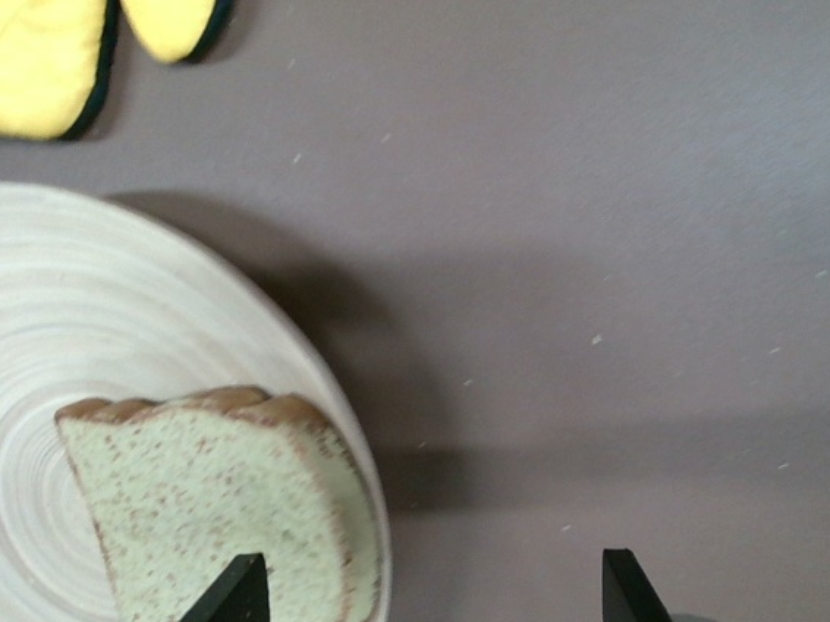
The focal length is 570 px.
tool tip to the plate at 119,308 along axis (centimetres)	9.3
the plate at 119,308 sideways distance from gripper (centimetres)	left 14.3
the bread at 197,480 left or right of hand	left
